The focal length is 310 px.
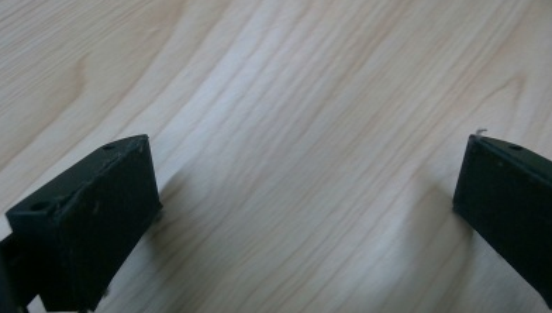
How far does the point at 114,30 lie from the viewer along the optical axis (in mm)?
127

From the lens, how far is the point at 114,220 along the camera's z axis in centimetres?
6.9

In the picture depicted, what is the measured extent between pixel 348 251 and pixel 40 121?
11.7 centimetres

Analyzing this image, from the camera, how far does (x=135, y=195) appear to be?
7.6 cm

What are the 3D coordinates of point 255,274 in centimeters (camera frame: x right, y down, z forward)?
(-0.6, 3.5, 9.0)

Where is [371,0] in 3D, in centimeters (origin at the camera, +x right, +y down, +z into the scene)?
(4.1, -6.8, 13.0)

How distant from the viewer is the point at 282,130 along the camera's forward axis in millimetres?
108

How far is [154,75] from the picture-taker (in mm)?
118

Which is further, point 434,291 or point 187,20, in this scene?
point 187,20

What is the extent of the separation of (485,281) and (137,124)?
0.123 m

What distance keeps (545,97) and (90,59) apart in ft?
0.575

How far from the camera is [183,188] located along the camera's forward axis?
0.330 ft

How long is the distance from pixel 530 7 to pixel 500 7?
13 millimetres

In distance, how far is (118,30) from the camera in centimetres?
12.7

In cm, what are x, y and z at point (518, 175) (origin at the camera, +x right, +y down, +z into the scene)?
(5.4, 0.4, 6.6)

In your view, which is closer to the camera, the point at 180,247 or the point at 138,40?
the point at 180,247

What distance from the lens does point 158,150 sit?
0.348 ft

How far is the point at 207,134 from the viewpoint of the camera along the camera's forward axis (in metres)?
0.108

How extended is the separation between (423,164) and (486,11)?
80 millimetres
